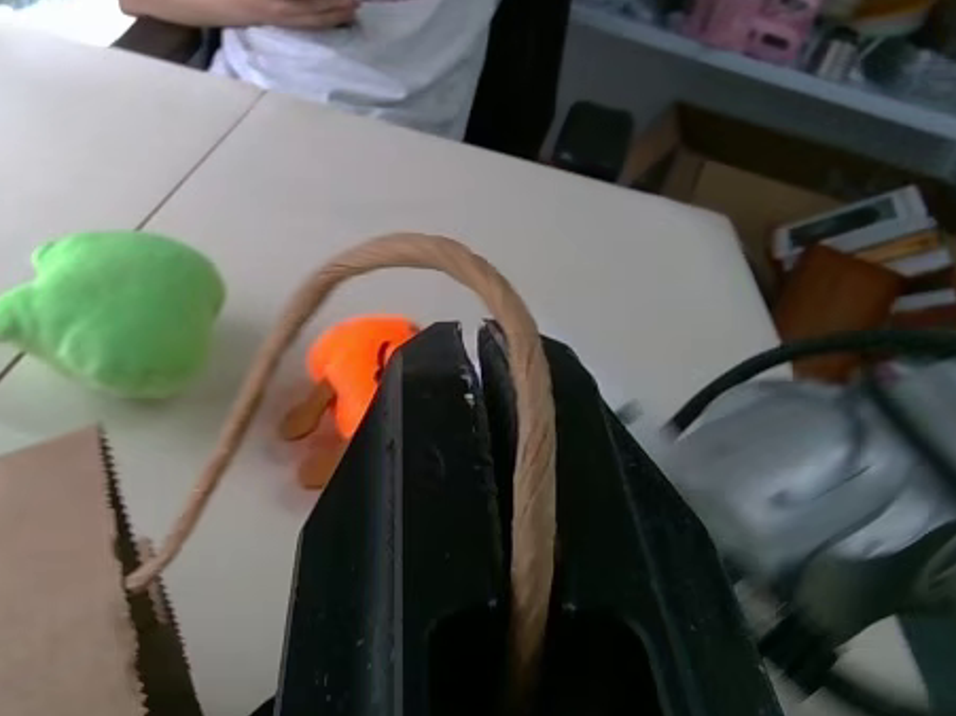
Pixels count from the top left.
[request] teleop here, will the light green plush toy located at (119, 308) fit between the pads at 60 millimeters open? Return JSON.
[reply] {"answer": false}
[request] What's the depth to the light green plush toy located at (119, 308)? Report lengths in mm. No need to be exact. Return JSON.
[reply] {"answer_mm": 323}
